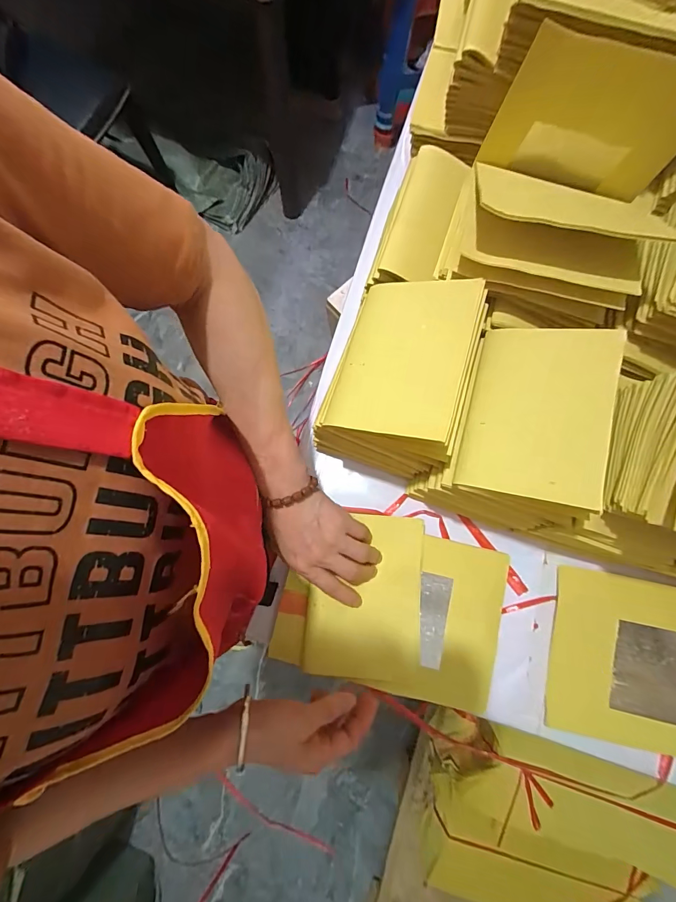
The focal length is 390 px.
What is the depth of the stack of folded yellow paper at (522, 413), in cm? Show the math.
Endpoints: (553, 330), (553, 521)
Physical size ≈ 18.4 cm
Apparent size = 521 - 330 = 191 px
Depth = focal length · physical size / apparent size = 390 · 18.4 / 191 = 37.6 cm
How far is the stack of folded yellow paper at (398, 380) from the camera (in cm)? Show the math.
Endpoints: (436, 280), (387, 473)
Physical size ≈ 19.8 cm
Apparent size = √((436 - 387)² + (473 - 280)²) = 199 px
Depth = focal length · physical size / apparent size = 390 · 19.8 / 199 = 38.8 cm
